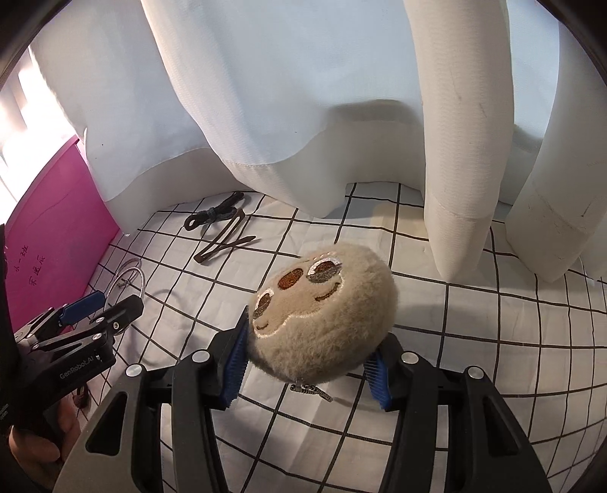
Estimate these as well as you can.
The surface at x=291, y=324 vs the surface at x=347, y=91, which is nearer the lens? -> The surface at x=291, y=324.
How far is the surface at x=401, y=325 from me, looking through this camera? Measure in centimeters. -> 14.3 centimetres.
How far away does the surface at x=282, y=98 sit from the point where this was shot? Measure in centimeters. -> 13.6 centimetres.
Check: the surface at x=299, y=241 nearer than 10 centimetres to camera? -> Nope.
In the actual world, the surface at x=401, y=325 is how far from the surface at x=282, y=98? Measure in centimeters. -> 17.6 centimetres.
How far does the surface at x=347, y=91 sit from the surface at x=285, y=183? Measure in centimeters. -> 9.7 centimetres.
